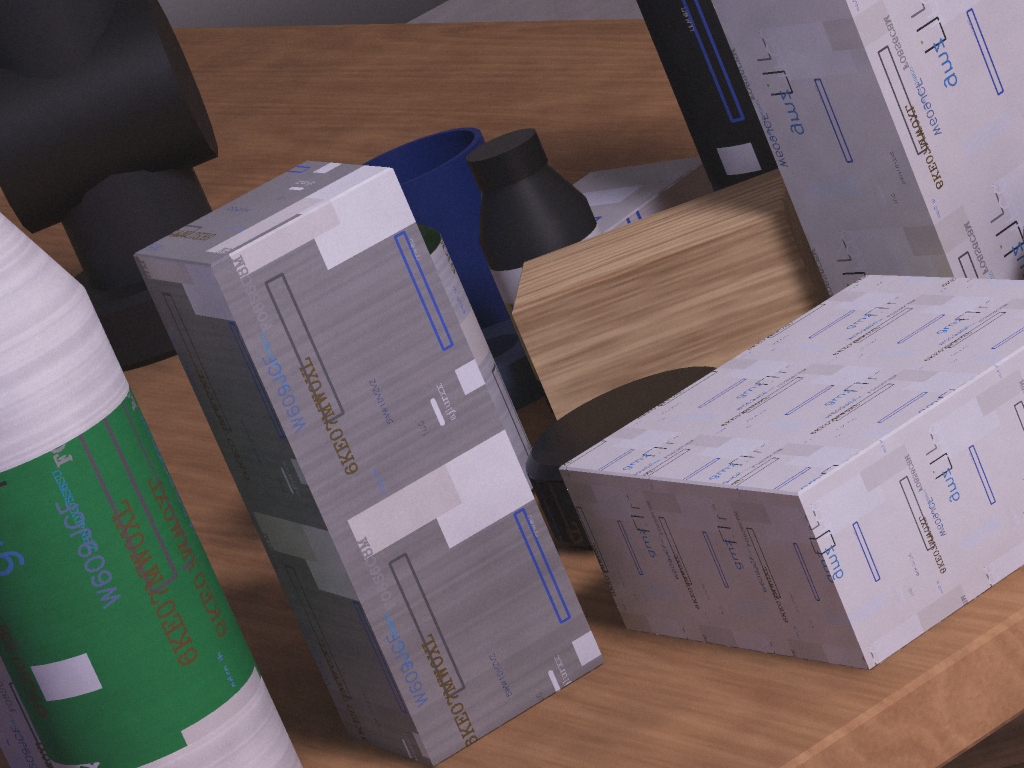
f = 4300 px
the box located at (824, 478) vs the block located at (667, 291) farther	block
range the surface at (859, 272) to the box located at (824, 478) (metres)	0.26
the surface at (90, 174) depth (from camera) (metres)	2.04
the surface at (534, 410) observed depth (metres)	1.74
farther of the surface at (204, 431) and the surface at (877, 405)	surface at (204, 431)
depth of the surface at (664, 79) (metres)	2.18
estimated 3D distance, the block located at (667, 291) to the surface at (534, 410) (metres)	0.14
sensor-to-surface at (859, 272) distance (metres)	1.58
